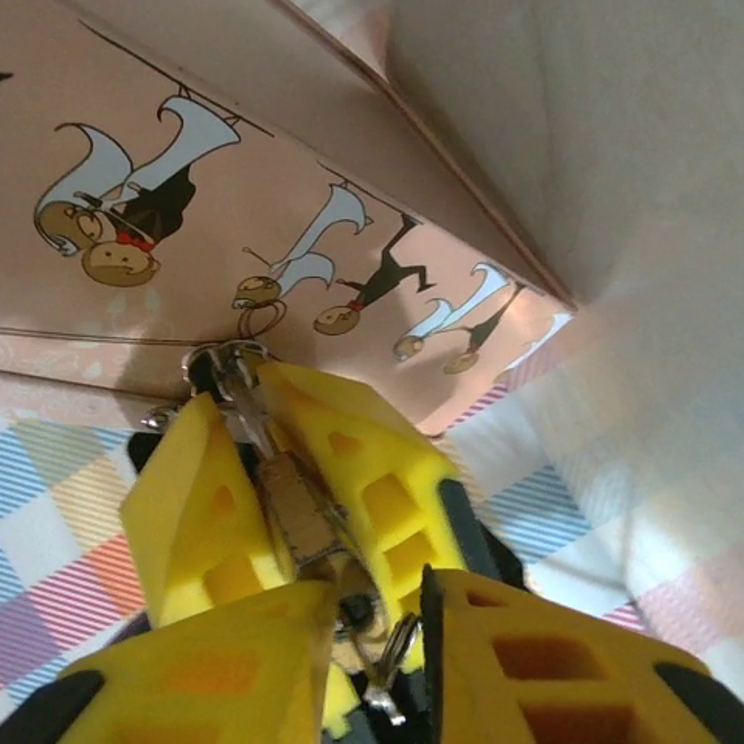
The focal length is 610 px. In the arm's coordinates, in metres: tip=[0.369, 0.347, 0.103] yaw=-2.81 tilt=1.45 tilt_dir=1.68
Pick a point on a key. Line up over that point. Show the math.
Key: pixel (358, 608)
Spot straight below the gripper: (372, 603)
Offset right in the picture ≈ 0.001 m
Offset up in the picture ≈ -0.003 m
Picture right, in the arm's axes = (cos(yaw), sin(yaw)) = (cos(-2.81), sin(-2.81)) = (-0.946, -0.326)
Picture up, in the arm's axes = (-sin(yaw), cos(yaw)) = (0.326, -0.946)
Move = offset right × picture right + offset up × picture up = 0.001 × (-0.946, -0.326) + (-0.003) × (0.326, -0.946) = (-0.002, 0.003) m
Target = tip + move = (0.369, 0.347) + (-0.002, 0.003) = (0.367, 0.350) m
Distance to move = √((-0.002)² + 0.003²) = 0.004 m
Already lined up (within 0.02 m)? 0.004 < 0.02, so yes
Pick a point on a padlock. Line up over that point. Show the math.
Padlock: pixel (300, 511)
Spot straight below the gripper: (372, 603)
Offset right in the picture ≈ -0.016 m
Offset up in the picture ≈ -0.008 m, after correcting for the viewing angle (in raw pixels, the point is above the landing spot)
Picture right, in the arm's axes = (cos(yaw), sin(yaw)) = (cos(-2.81), sin(-2.81)) = (-0.946, -0.326)
Picture up, in the arm's axes = (-sin(yaw), cos(yaw)) = (0.326, -0.946)
Move = offset right × picture right + offset up × picture up = -0.016 × (-0.946, -0.326) + (-0.008) × (0.326, -0.946) = (0.013, 0.013) m
Target = tip + move = (0.369, 0.347) + (0.013, 0.013) = (0.382, 0.360) m
Distance to move = √(0.013² + 0.013²) = 0.018 m
Already lined up (within 0.02 m)? 0.018 < 0.02, so yes
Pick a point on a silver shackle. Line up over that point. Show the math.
Silver shackle: pixel (222, 372)
Spot straight below the gripper: (372, 603)
Offset right in the picture ≈ -0.039 m
Offset up in the picture ≈ -0.053 m, after correcting for the viewing angle (in raw pixels, the point is above the landing spot)
Picture right, in the arm's axes = (cos(yaw), sin(yaw)) = (cos(-2.81), sin(-2.81)) = (-0.946, -0.326)
Picture up, in the arm's axes = (-sin(yaw), cos(yaw)) = (0.326, -0.946)
Move = offset right × picture right + offset up × picture up = -0.039 × (-0.946, -0.326) + (-0.053) × (0.326, -0.946) = (0.020, 0.063) m
Target = tip + move = (0.369, 0.347) + (0.020, 0.063) = (0.389, 0.410) m
Distance to move = √(0.020² + 0.063²) = 0.066 m
Already lined up (within 0.02 m)? 0.066 ≥ 0.02, so no
